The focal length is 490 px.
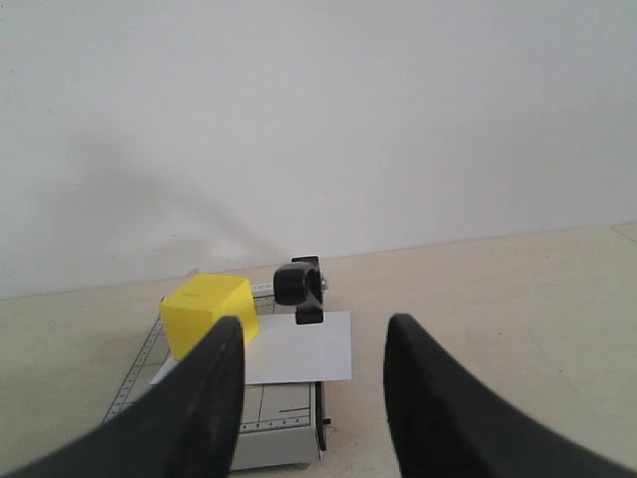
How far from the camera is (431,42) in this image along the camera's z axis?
0.589m

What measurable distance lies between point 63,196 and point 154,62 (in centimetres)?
23.1

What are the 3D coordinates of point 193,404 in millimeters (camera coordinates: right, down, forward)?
(-19, 30, 78)

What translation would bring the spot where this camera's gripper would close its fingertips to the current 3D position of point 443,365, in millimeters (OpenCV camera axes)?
(24, -4, -29)

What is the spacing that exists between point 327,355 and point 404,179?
0.990ft

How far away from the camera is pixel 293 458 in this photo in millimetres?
376

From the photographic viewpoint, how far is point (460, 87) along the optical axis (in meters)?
0.611

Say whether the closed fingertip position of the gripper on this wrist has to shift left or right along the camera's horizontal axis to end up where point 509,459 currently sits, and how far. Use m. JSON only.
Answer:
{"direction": "right", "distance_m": 0.025}

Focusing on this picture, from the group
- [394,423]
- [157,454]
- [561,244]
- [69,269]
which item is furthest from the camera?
[69,269]

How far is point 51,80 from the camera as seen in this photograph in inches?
23.96

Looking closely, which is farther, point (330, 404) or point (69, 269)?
point (69, 269)

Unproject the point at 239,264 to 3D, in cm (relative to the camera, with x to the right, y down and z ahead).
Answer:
(-11.3, 6.9, 71.9)

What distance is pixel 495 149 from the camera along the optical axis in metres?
0.645

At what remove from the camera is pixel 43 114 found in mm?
627

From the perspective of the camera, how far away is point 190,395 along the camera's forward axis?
8.1 cm

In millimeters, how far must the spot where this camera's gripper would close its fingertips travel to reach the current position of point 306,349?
349

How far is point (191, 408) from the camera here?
7.7 centimetres

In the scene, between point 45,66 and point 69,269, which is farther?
point 69,269

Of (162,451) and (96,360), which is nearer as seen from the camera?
(162,451)

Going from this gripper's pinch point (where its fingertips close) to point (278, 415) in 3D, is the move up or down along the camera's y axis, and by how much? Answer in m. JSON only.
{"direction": "down", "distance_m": 0.122}

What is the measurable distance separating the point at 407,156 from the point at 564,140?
0.661ft

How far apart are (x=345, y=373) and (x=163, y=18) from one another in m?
0.449

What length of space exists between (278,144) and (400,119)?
0.161 m

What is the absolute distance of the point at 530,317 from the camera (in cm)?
52.0

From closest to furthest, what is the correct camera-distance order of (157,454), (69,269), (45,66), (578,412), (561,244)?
(157,454), (578,412), (45,66), (561,244), (69,269)

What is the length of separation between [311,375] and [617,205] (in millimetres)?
513

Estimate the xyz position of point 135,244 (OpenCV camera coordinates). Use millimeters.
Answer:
(-258, 39, 704)
